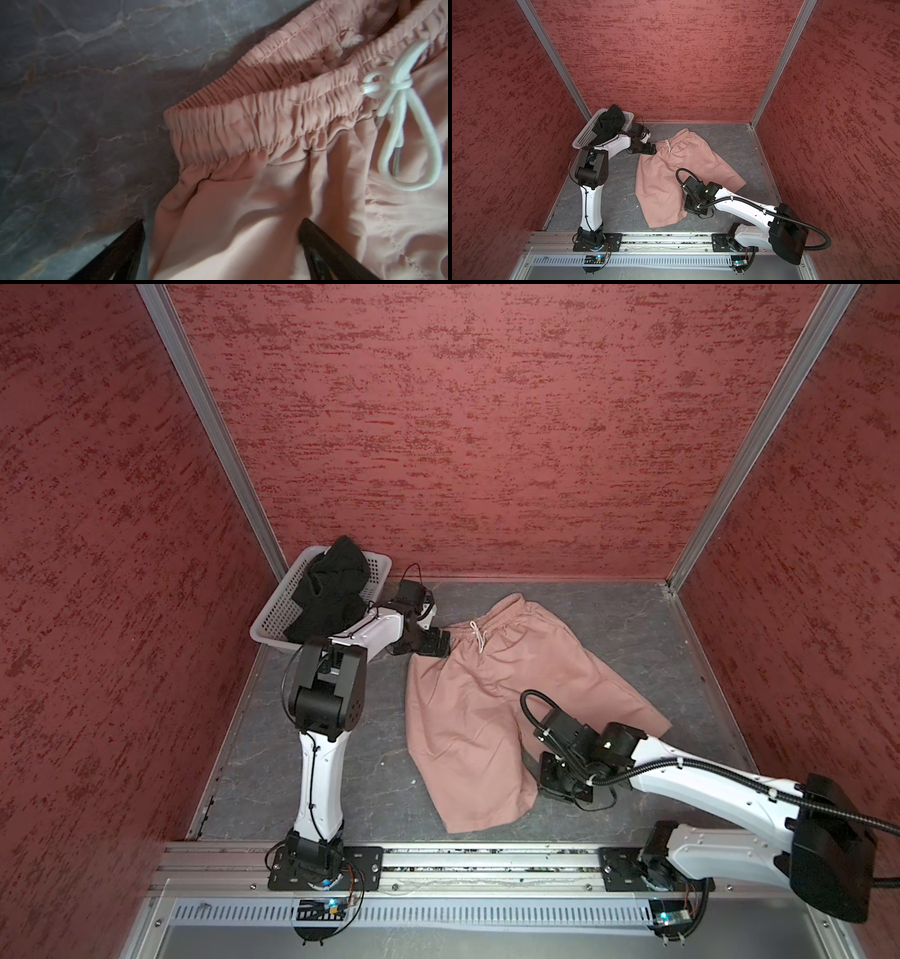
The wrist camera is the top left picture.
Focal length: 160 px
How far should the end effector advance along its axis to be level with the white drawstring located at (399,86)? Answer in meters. 0.039 meters
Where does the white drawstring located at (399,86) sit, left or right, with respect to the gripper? right
